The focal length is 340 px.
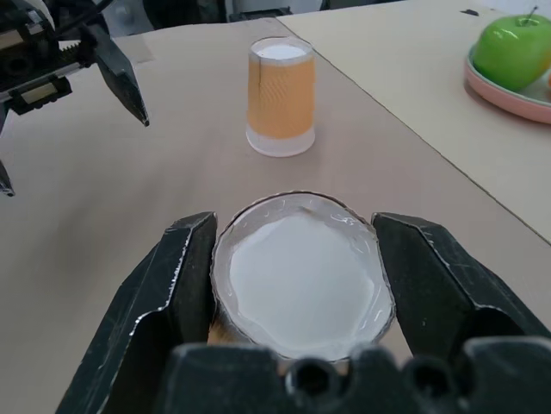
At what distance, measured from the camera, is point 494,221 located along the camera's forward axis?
26.5cm

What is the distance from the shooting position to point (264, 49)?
0.290m

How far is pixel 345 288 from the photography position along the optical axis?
0.090 meters

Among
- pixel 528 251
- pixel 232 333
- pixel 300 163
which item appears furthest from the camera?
pixel 300 163

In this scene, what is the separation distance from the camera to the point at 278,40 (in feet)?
0.991

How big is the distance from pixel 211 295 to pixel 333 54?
511mm

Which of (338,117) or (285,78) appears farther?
(338,117)

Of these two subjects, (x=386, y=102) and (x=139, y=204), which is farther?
(x=386, y=102)

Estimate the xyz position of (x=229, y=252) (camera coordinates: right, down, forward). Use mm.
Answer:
(-12, 13, 96)

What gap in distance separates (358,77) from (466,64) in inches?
5.05

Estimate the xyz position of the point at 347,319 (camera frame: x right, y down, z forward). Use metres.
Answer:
(0.019, 0.028, 0.086)

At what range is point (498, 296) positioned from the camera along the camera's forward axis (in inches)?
2.37

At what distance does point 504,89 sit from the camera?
13.72 inches

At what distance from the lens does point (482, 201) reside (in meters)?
0.281

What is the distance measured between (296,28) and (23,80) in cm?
52.7

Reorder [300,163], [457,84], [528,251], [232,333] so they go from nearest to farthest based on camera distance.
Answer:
[232,333] → [528,251] → [300,163] → [457,84]

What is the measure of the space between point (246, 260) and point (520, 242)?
24.5 centimetres

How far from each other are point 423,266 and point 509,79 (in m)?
0.399

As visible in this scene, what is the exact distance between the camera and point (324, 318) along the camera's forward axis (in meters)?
0.086

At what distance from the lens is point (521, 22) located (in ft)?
1.190

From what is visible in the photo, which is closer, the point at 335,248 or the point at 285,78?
the point at 335,248

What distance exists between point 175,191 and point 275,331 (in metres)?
0.225

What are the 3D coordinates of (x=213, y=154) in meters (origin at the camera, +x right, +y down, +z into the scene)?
(-0.056, -0.050, 0.328)
